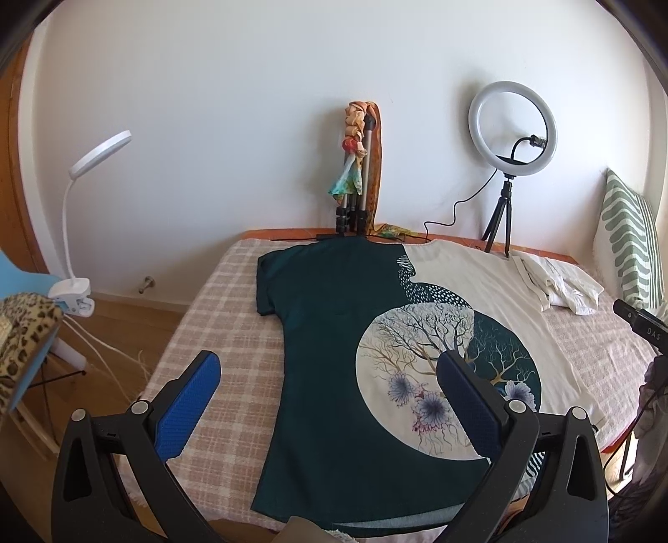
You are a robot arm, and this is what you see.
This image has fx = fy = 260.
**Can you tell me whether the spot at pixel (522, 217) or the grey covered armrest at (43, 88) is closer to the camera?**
no grey covered armrest visible

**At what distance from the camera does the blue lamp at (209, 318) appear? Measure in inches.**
not in the image

